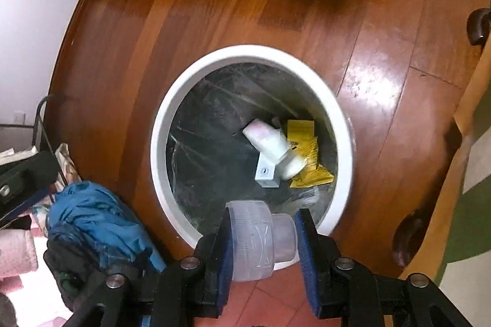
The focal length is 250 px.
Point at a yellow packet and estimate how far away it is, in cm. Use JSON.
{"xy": [307, 157], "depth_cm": 42.5}
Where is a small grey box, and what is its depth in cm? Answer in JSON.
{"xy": [266, 175], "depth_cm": 41.3}
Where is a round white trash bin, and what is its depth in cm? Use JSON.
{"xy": [171, 104], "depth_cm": 28.3}
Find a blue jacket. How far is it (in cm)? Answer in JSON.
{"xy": [94, 217], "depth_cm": 56.1}
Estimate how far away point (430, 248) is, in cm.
19.4
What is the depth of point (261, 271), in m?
0.12
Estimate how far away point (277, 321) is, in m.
0.51
